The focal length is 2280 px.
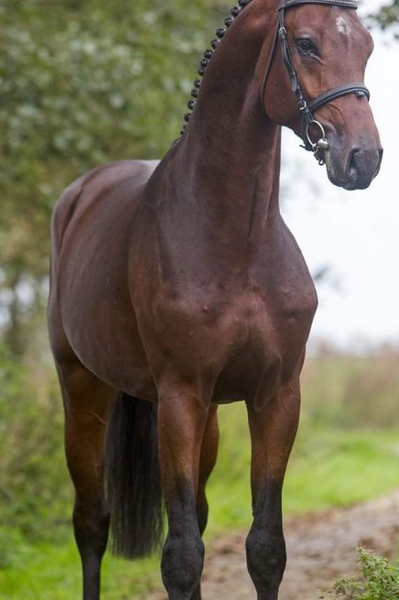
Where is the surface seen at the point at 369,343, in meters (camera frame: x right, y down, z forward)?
(4.08, 1.06, 54.76)

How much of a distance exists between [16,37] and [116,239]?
10.6 metres

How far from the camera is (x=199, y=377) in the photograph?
8.64 metres

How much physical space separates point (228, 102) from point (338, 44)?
3.44 ft

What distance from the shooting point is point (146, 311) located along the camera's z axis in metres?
8.98

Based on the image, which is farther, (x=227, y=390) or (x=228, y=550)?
(x=228, y=550)

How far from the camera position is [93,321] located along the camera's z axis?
1022 centimetres

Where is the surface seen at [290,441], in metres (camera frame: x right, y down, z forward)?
(0.36, 0.57, 9.09)

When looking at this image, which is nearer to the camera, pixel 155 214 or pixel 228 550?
pixel 155 214

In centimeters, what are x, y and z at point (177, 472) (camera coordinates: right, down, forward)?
(-8, 65, 865)

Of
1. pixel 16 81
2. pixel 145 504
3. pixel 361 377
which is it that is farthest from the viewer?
pixel 361 377

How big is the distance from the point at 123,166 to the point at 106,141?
1228cm

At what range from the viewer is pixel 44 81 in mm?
20842

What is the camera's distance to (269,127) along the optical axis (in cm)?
880

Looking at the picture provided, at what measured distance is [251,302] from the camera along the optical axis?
8.62 meters

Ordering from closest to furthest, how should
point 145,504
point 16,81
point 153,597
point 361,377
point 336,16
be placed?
1. point 336,16
2. point 145,504
3. point 153,597
4. point 16,81
5. point 361,377

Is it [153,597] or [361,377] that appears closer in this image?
[153,597]

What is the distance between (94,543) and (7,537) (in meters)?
5.27

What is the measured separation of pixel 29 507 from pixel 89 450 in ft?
29.6

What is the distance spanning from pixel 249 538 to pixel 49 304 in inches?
139

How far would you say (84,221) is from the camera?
11.7 m

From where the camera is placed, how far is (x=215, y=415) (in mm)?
10913

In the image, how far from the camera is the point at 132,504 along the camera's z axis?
11.4 meters
